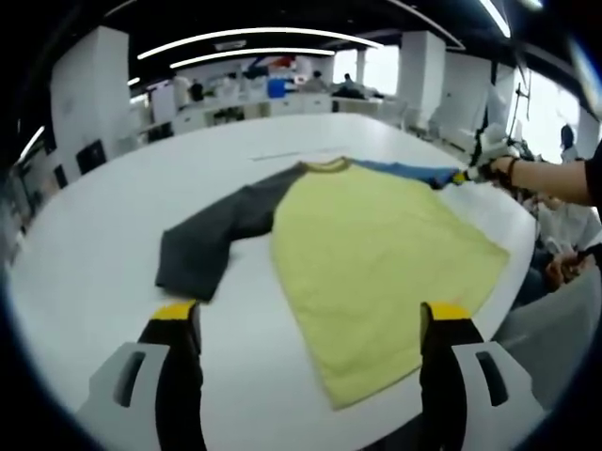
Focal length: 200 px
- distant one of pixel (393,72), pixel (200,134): Pixel (393,72).
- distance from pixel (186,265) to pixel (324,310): 18.1 centimeters.
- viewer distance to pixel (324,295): 20.6 centimeters.
